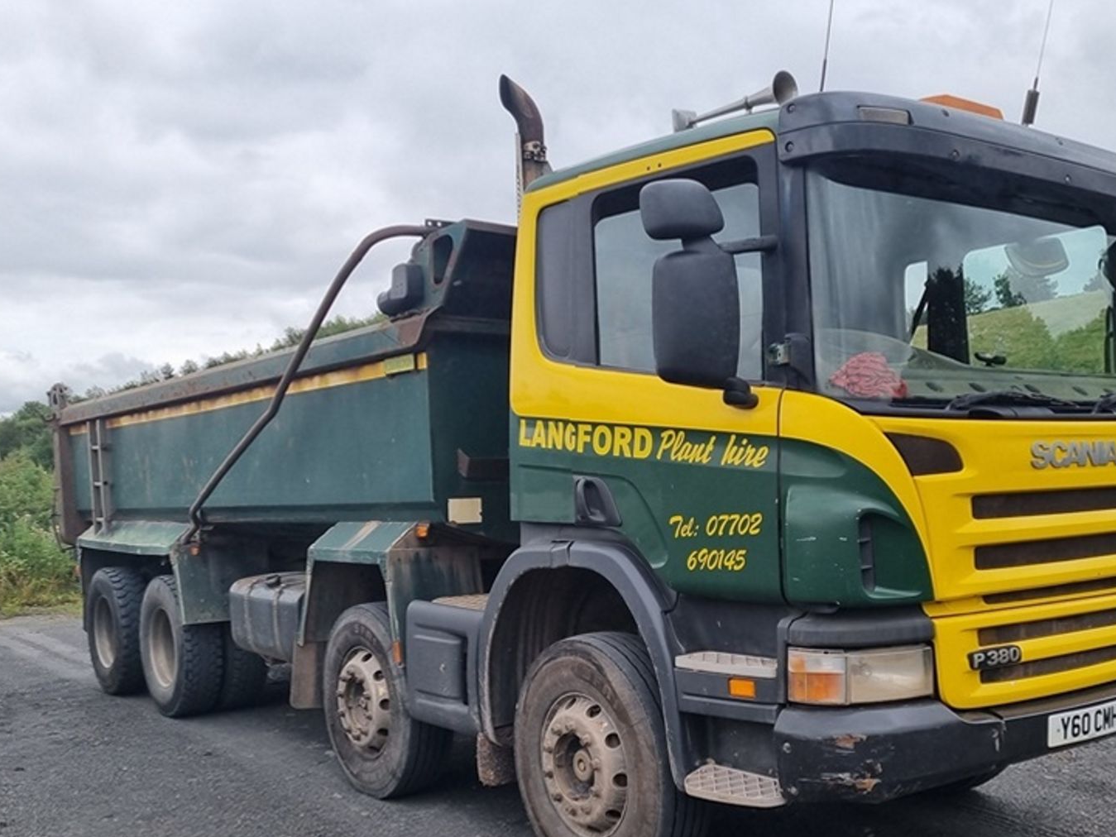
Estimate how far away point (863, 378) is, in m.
3.51
